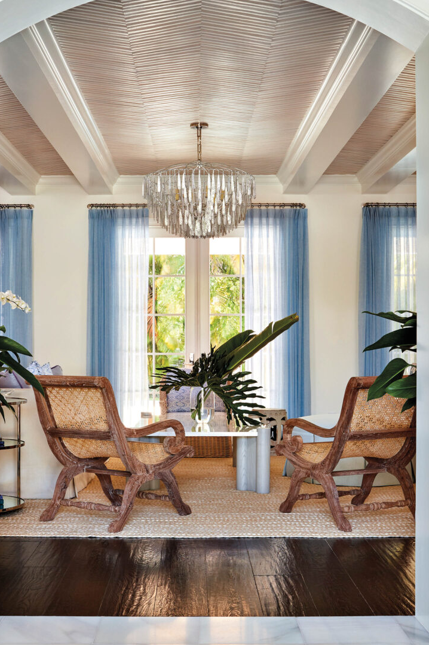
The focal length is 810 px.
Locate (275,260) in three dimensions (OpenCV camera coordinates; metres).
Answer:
(0.64, -0.65, 8.42)

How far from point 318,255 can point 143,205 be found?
6.26 feet

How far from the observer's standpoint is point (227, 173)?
634 centimetres

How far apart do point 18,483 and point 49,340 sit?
3.34 m

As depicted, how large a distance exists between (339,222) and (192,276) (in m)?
1.64

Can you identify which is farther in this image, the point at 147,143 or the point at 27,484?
the point at 147,143

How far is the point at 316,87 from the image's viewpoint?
5.08 m

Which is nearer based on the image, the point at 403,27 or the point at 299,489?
the point at 403,27

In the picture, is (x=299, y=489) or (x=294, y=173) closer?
(x=299, y=489)

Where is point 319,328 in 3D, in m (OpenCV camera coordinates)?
(1.09, 0.06, 8.44)

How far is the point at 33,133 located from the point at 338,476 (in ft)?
11.2

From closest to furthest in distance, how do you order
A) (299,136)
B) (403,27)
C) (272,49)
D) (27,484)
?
(403,27)
(272,49)
(27,484)
(299,136)

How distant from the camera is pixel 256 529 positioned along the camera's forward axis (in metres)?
4.61

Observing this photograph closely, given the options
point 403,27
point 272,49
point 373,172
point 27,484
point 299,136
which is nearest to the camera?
point 403,27

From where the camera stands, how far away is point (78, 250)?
330 inches

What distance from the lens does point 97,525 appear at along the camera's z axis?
4.65m

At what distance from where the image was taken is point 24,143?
21.4 feet

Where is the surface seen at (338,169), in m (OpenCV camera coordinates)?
(1.20, -1.49, 7.82)

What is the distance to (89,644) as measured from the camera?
113 inches

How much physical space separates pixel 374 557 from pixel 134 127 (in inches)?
143

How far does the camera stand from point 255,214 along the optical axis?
8.41m

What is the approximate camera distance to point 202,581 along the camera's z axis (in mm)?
3624

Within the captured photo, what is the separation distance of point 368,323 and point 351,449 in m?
3.86
